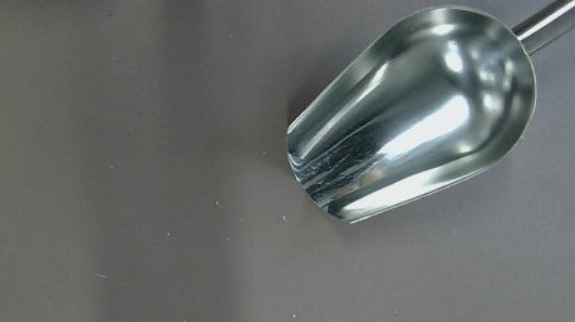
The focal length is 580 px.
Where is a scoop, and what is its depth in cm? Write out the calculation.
Pixel: (418, 115)
Endpoints: (444, 7), (532, 114)
Size in pixels = sqrt((532 - 444)**2 + (114 - 7)**2) = 139 px
Real size ~ 7.6 cm
Distance = focal length * real size / size in pixels = 580 * 7.6 / 139 = 31.7 cm
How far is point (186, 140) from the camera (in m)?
0.369
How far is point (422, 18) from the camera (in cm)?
32.4
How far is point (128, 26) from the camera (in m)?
0.368
